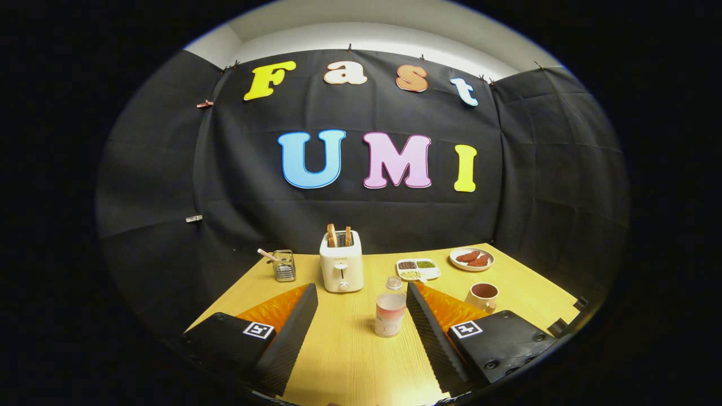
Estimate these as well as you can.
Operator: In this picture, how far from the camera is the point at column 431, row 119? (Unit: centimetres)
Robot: Looks like 82.0 centimetres.
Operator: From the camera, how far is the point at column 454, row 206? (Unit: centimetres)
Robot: The depth is 92.6 centimetres.
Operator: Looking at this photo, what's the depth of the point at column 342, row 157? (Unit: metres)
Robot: Roughly 0.795 metres from the viewpoint.
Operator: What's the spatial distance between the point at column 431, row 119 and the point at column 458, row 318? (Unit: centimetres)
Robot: 101.5 centimetres or so.
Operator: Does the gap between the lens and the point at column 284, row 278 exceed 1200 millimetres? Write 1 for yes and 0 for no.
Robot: 0
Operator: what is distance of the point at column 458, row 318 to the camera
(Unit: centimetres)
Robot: The point at column 458, row 318 sits about 7.8 centimetres away.
